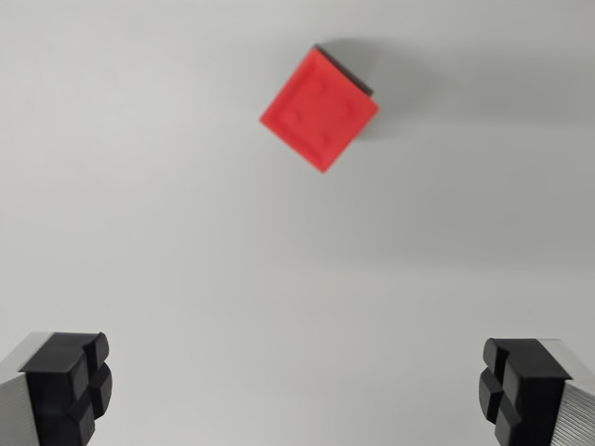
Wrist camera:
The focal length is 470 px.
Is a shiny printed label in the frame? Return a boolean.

False

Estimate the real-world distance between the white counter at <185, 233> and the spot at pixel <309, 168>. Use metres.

Approximately 0.127 m

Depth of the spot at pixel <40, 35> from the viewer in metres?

Approximately 0.374 m

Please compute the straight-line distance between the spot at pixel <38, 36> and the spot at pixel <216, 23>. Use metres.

Approximately 0.141 m

